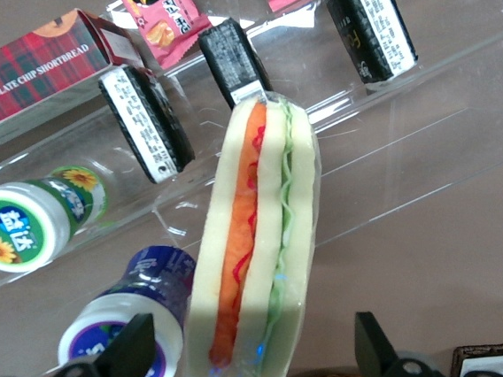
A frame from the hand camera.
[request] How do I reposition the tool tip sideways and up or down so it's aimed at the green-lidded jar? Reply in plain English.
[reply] Approximately 14 cm left and 4 cm up.
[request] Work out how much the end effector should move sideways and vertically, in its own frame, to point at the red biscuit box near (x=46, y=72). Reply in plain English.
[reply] It's 15 cm left and 13 cm up.
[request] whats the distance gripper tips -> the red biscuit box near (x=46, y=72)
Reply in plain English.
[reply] approx 22 cm
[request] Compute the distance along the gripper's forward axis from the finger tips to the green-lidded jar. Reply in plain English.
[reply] That'd be 5 cm.
